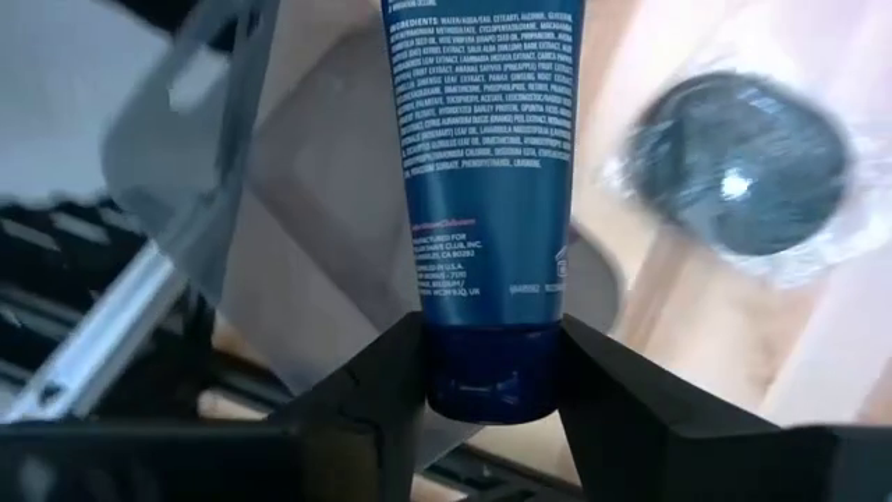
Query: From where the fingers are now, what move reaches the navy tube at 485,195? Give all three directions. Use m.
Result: 0.003 to the left; 0.037 up; 0.017 back
